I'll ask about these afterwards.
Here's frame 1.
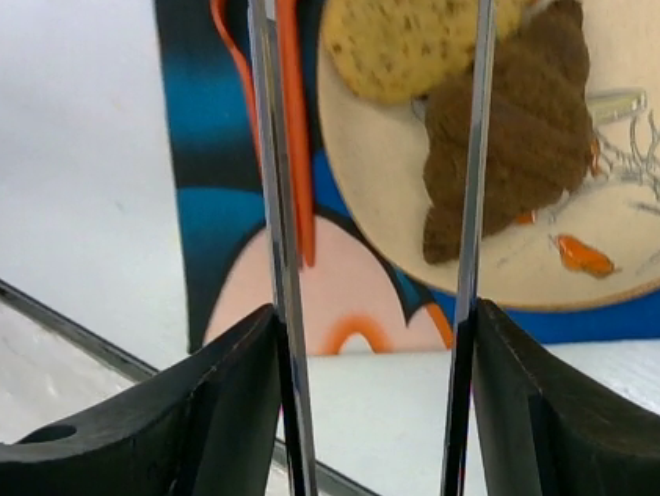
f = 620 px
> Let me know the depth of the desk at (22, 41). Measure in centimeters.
36.2
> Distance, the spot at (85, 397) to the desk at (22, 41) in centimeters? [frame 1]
20.5
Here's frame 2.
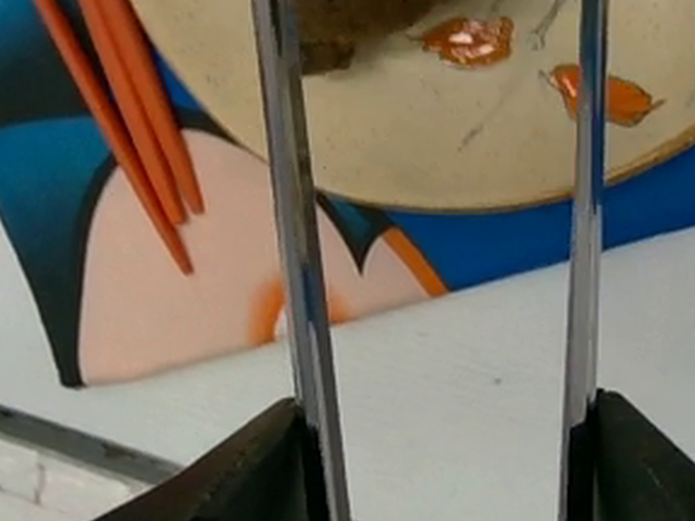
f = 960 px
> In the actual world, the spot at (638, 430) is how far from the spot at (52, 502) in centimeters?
30.3
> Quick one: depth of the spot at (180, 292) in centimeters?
32.3
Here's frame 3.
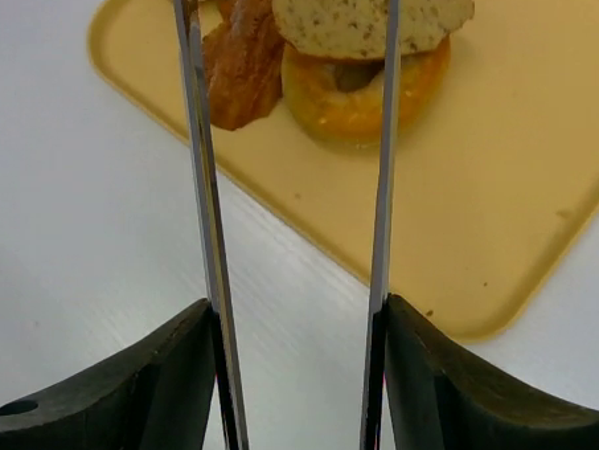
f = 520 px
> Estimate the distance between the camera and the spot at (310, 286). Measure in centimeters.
29.5
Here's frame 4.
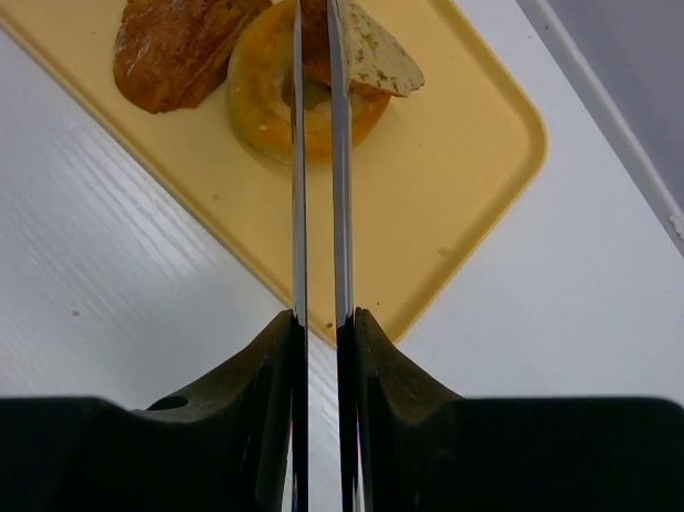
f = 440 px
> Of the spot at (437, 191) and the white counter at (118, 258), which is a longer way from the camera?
spot at (437, 191)
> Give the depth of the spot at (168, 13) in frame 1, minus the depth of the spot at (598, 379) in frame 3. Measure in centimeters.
6.5
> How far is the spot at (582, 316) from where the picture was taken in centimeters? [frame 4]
32.6
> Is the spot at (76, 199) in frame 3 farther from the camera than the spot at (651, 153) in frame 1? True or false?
true
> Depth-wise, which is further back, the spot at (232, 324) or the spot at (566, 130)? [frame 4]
spot at (566, 130)
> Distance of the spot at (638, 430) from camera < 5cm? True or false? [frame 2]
false
